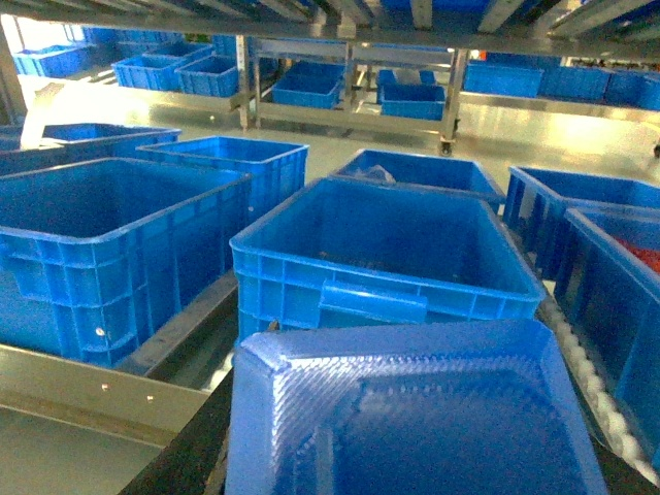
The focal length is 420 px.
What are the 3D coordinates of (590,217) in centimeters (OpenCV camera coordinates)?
(44.7, -7.2, 73.6)

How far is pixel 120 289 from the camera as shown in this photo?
18.39 inches

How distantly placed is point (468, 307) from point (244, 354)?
0.349 meters

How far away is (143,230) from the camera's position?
48.7 centimetres

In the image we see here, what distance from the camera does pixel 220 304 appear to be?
60.4 centimetres

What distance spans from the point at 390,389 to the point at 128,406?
0.467 m

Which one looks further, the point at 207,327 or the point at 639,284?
the point at 207,327

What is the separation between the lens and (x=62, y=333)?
0.464m

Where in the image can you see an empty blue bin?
(382, 248)

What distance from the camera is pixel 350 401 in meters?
0.071

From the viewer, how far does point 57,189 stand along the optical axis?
2.366 feet

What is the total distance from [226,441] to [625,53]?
1.187 metres

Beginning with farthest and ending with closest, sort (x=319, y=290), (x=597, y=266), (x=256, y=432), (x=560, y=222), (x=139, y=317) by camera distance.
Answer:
1. (x=560, y=222)
2. (x=597, y=266)
3. (x=139, y=317)
4. (x=319, y=290)
5. (x=256, y=432)

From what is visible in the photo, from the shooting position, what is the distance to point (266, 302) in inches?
17.49

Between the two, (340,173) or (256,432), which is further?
(340,173)

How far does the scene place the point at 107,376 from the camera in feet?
1.445

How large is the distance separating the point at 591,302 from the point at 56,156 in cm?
107.5

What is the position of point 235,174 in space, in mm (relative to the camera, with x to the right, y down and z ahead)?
(-199, -160, 806)
